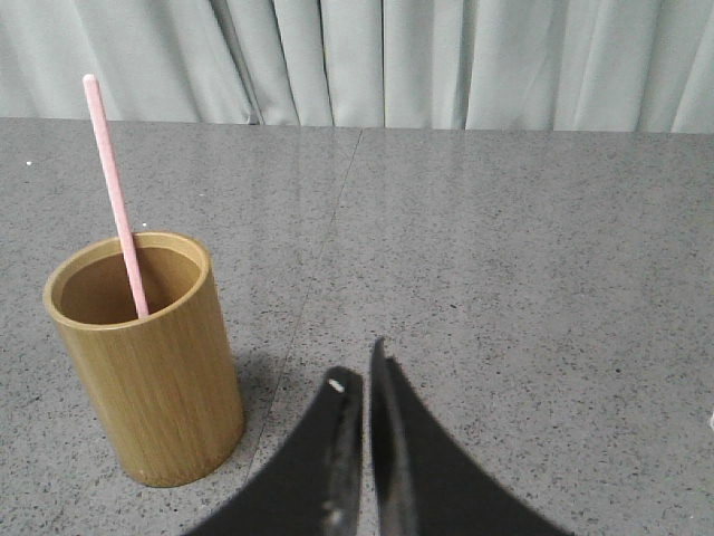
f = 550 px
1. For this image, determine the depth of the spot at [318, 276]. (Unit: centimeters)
48.9 cm
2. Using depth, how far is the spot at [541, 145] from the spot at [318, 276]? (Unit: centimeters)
36.2 cm
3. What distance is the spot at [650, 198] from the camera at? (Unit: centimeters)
57.4 cm
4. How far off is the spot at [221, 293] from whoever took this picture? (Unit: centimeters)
47.5 cm
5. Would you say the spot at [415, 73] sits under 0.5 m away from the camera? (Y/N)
N
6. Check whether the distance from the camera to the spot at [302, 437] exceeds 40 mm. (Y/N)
Y
